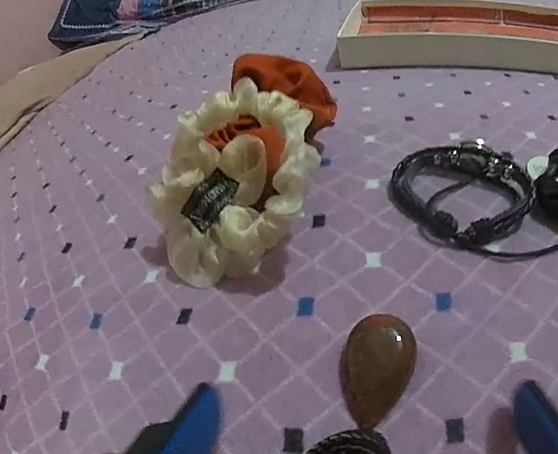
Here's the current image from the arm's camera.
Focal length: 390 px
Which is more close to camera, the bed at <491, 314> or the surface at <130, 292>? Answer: I'd say the bed at <491, 314>.
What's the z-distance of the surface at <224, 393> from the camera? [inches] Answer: Its depth is about 5.2 inches.
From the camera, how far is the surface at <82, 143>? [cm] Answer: It's about 39.0 centimeters away.
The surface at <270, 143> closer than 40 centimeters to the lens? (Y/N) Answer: Y
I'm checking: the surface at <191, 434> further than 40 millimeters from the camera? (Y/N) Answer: Y
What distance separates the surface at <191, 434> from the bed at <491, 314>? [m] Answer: 0.113 meters
